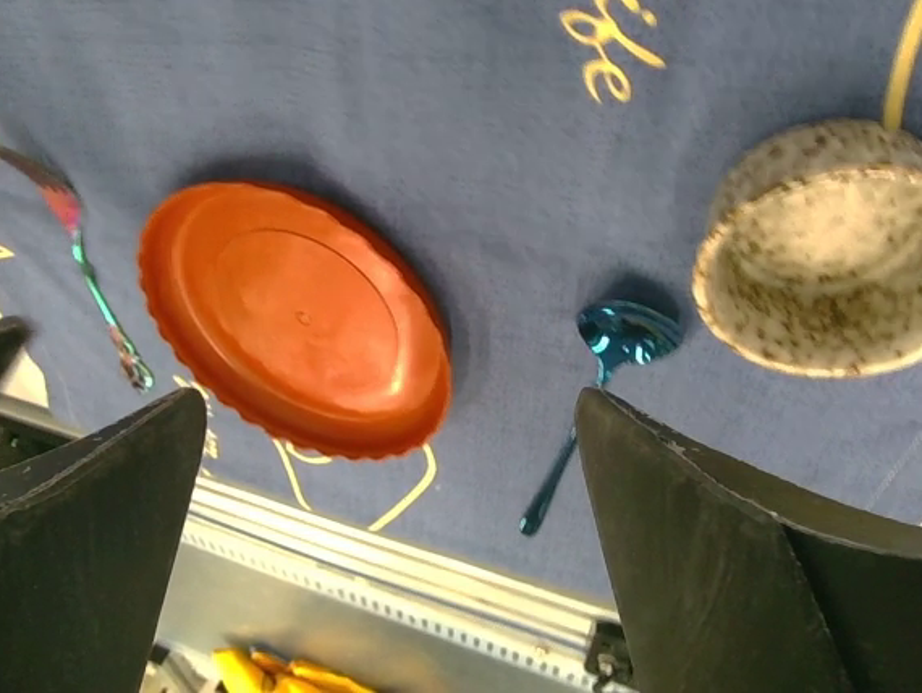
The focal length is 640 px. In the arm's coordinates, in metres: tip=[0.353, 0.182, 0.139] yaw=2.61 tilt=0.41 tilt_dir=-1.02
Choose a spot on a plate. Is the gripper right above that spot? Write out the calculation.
Plate: at (295, 313)
Where the gripper would land: (506, 179)
Gap right in the picture ≈ -0.101 m
Gap up in the picture ≈ -0.098 m
Picture right, in the arm's axes = (cos(yaw), sin(yaw)) = (cos(2.61), sin(2.61)) = (-0.862, 0.507)
Picture up, in the arm's axes = (-sin(yaw), cos(yaw)) = (-0.507, -0.862)
Move = gap right × picture right + gap up × picture up = -0.101 × (-0.862, 0.507) + (-0.098) × (-0.507, -0.862) = (0.137, 0.033) m
Target = tip + move = (0.353, 0.182) + (0.137, 0.033) = (0.490, 0.215) m
Length of the move = √(0.137² + 0.033²) = 0.141 m
Lined up (within 0.02 m)? 0.141 ≥ 0.02, so no
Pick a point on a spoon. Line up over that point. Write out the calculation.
Spoon: at (625, 332)
Where the gripper would land: (506, 179)
Gap right in the picture ≈ 0.055 m
Gap up in the picture ≈ -0.050 m
Picture right, in the arm's axes = (cos(yaw), sin(yaw)) = (cos(2.61), sin(2.61)) = (-0.862, 0.507)
Picture up, in the arm's axes = (-sin(yaw), cos(yaw)) = (-0.507, -0.862)
Move = gap right × picture right + gap up × picture up = 0.055 × (-0.862, 0.507) + (-0.050) × (-0.507, -0.862) = (-0.022, 0.071) m
Target = tip + move = (0.353, 0.182) + (-0.022, 0.071) = (0.331, 0.253) m
Length of the move = √((-0.022)² + 0.071²) = 0.074 m
Lined up to begin with (within 0.02 m)? 0.074 ≥ 0.02, so no
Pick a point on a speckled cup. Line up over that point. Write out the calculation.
Speckled cup: at (809, 263)
Where the gripper would land: (506, 179)
Gap right in the picture ≈ 0.105 m
Gap up in the picture ≈ -0.008 m
Picture right, in the arm's axes = (cos(yaw), sin(yaw)) = (cos(2.61), sin(2.61)) = (-0.862, 0.507)
Picture up, in the arm's axes = (-sin(yaw), cos(yaw)) = (-0.507, -0.862)
Move = gap right × picture right + gap up × picture up = 0.105 × (-0.862, 0.507) + (-0.008) × (-0.507, -0.862) = (-0.086, 0.060) m
Target = tip + move = (0.353, 0.182) + (-0.086, 0.060) = (0.267, 0.242) m
Length of the move = √((-0.086)² + 0.060²) = 0.105 m
Lined up to begin with (within 0.02 m)? 0.105 ≥ 0.02, so no
